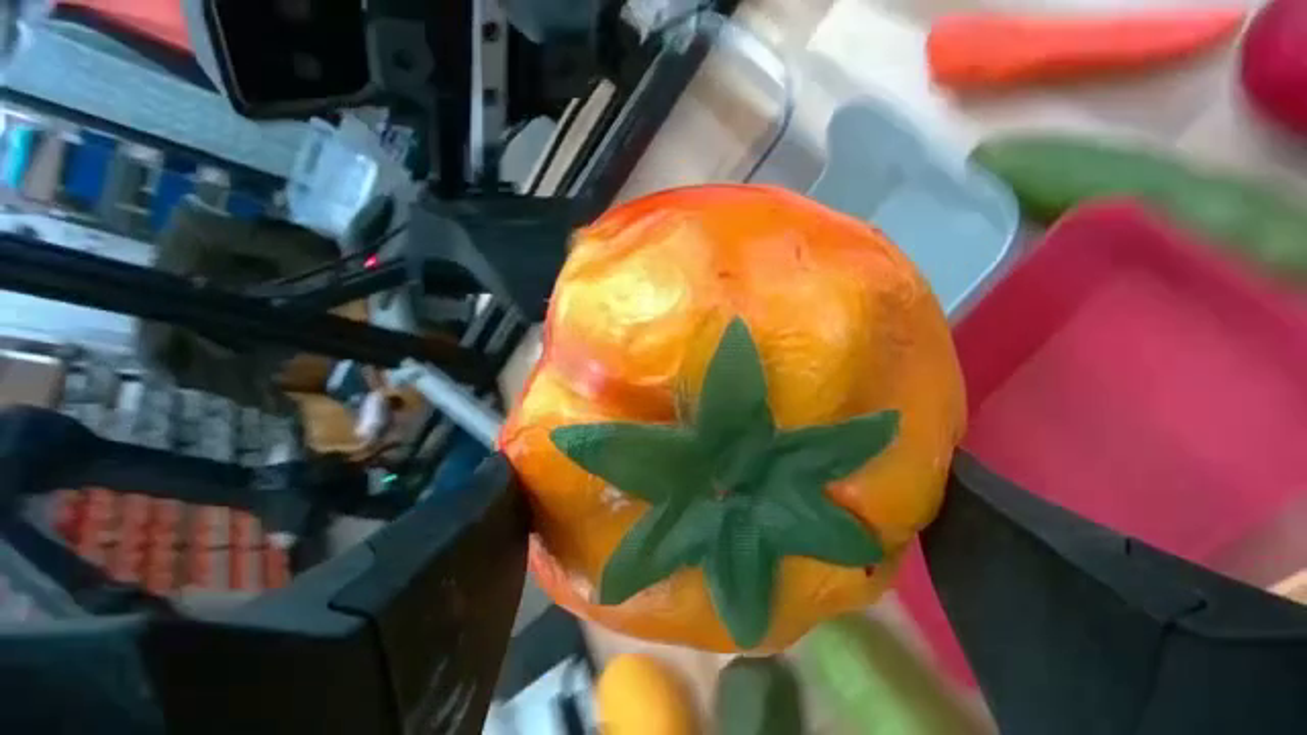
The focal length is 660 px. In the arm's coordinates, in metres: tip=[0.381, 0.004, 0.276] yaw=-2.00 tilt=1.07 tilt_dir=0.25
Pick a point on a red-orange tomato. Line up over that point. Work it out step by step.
Red-orange tomato: pixel (738, 417)
Spot straight below the gripper: (726, 483)
Offset right in the picture ≈ 0.019 m
Offset up in the picture ≈ 0.003 m
Picture right, in the arm's axes = (cos(yaw), sin(yaw)) = (cos(-2.00), sin(-2.00)) = (-0.416, -0.909)
Picture up, in the arm's axes = (-sin(yaw), cos(yaw)) = (0.909, -0.416)
Move = offset right × picture right + offset up × picture up = 0.019 × (-0.416, -0.909) + 0.003 × (0.909, -0.416) = (-0.005, -0.019) m
New position = tip + move = (0.381, 0.004) + (-0.005, -0.019) = (0.376, -0.015) m
Length of the move = √((-0.005)² + (-0.019)²) = 0.01965 m
Lined up already (within 0.02 m)? 0.01965 < 0.02, so yes
